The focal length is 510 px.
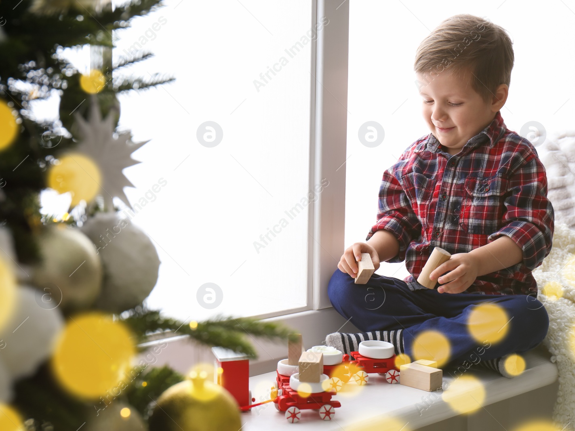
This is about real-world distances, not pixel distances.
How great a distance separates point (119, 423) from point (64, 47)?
286 millimetres

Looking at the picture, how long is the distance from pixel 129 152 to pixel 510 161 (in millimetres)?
890

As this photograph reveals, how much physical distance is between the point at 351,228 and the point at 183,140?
0.52 meters

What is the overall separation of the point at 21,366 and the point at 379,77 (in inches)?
43.8

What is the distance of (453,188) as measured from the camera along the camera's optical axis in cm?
111

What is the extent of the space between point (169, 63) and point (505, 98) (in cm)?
73

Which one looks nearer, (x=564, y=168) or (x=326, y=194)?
(x=326, y=194)

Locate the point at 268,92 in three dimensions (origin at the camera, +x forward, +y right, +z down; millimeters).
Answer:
(1065, -39, -260)

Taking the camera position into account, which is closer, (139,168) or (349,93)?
(139,168)

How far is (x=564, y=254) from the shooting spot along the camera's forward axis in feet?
4.32

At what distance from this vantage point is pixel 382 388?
2.98 ft

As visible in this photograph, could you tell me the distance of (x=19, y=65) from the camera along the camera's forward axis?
0.37 m

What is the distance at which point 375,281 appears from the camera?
1.06m

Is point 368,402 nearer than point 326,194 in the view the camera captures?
Yes

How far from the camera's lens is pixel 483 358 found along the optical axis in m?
0.94

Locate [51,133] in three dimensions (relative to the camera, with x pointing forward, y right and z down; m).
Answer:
(0.40, -0.18, -0.06)

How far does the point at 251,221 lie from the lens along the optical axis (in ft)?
3.45

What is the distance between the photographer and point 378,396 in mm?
872

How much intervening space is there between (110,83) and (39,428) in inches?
10.6

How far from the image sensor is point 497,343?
0.93 m

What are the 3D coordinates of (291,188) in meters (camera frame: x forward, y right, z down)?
(1.11, 0.01, -0.06)

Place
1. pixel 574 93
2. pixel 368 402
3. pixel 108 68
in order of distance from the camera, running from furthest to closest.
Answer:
pixel 574 93, pixel 368 402, pixel 108 68

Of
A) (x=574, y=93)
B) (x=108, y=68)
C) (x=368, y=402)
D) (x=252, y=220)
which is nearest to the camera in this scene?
(x=108, y=68)
